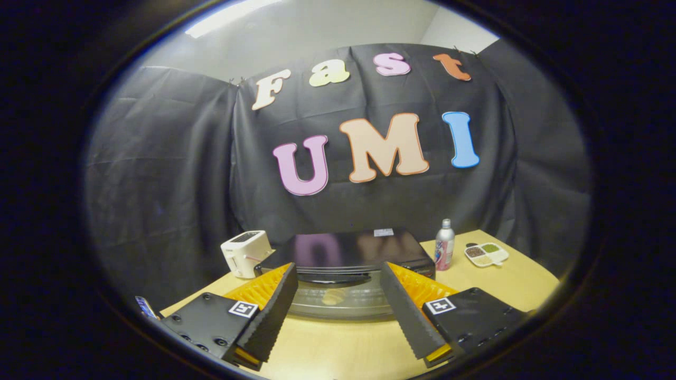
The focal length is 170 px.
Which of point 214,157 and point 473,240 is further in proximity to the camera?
point 214,157

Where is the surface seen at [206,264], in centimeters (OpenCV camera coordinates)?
(-75.1, 42.9, 65.6)

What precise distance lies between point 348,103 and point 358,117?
111 mm

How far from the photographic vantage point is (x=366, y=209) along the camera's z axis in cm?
75.2

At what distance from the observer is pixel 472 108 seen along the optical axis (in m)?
0.56

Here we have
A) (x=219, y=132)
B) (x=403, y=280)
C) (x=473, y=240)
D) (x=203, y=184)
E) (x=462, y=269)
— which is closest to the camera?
(x=403, y=280)

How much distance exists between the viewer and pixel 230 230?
2.867ft

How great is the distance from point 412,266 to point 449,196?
1.897ft

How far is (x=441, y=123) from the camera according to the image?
2.035ft

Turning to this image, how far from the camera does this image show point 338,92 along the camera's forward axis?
2.345ft

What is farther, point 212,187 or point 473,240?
point 212,187

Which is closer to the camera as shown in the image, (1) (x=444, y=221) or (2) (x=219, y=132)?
(1) (x=444, y=221)

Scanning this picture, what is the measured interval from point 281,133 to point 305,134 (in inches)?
5.77

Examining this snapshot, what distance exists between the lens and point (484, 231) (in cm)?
64.3

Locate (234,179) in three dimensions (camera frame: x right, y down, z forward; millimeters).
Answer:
(-656, -120, 901)

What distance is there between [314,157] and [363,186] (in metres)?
0.27

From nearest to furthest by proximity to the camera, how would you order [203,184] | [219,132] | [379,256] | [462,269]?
[379,256]
[462,269]
[203,184]
[219,132]

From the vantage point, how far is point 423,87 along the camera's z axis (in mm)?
612

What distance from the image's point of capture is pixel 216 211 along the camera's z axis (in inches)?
31.66

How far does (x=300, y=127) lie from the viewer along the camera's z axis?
77.6 centimetres

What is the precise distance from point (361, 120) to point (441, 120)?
1.232 feet

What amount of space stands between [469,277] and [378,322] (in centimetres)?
31.0

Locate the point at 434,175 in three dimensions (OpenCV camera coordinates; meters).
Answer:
(0.400, -0.106, 0.668)
